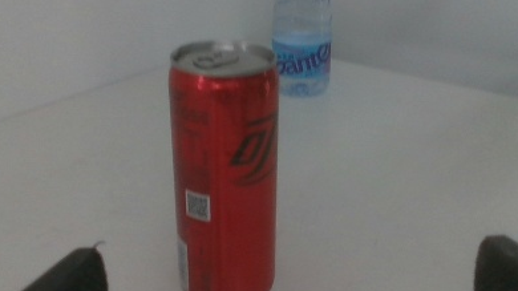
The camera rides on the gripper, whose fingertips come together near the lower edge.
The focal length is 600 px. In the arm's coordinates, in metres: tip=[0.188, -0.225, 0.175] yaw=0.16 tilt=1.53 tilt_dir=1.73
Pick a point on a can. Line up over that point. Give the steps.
Can: pixel (223, 73)
Going straight down, the gripper lands: below the image
Error right in the image ≈ -0.026 m
Error up in the image ≈ 0.166 m
Image right, in the arm's axes = (cos(yaw), sin(yaw)) = (cos(0.16), sin(0.16)) = (0.987, 0.159)
Image up, in the arm's axes = (-sin(yaw), cos(yaw)) = (-0.159, 0.987)
Move = error right × image right + error up × image up = -0.026 × (0.987, 0.159) + 0.166 × (-0.159, 0.987) = (-0.052, 0.160) m
Target = tip + move = (0.188, -0.225) + (-0.052, 0.160) = (0.136, -0.065) m
Distance to move = √((-0.052)² + 0.160²) = 0.168 m
Already lined up (within 0.02 m)? 0.168 ≥ 0.02, so no
